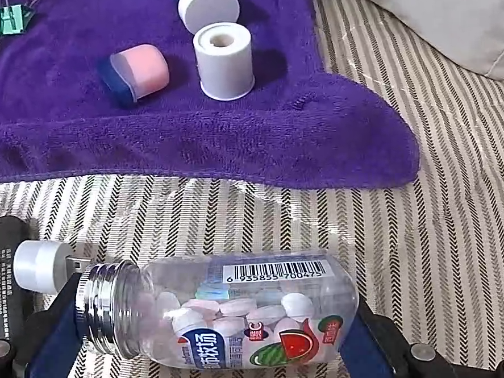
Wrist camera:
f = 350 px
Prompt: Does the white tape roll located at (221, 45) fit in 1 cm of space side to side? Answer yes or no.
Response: no

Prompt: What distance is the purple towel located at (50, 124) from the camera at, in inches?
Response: 5.5 in

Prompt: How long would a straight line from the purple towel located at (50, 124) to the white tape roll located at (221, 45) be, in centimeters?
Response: 9.2 cm

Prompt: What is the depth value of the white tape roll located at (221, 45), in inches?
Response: 6.7 in

